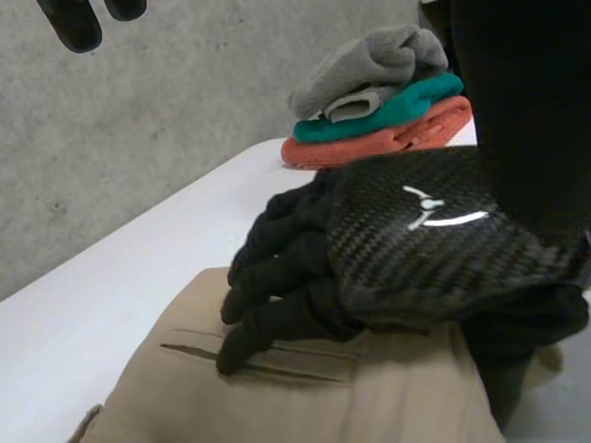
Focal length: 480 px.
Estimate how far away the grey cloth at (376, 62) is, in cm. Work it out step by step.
Physical size ≈ 19.6 cm
Endpoints: (295, 89), (438, 42)
Size in the image = √((438 − 295)² + (89 − 42)²) = 151 px
Depth = focal length × physical size / size in the image = 480 × 19.6 / 151 = 62.3 cm
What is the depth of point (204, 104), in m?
0.892
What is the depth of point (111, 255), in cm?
63.9
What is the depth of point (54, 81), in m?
0.679
